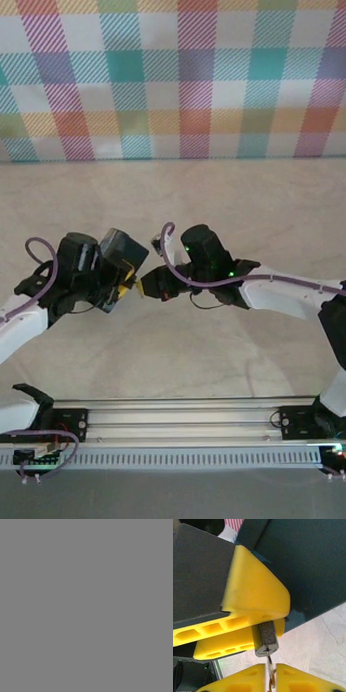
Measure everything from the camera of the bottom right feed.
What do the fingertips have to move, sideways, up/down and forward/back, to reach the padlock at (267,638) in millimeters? For the jaws to reach the padlock at (267,638), they need to travel 1 mm left, 18 mm up and 6 mm forward.
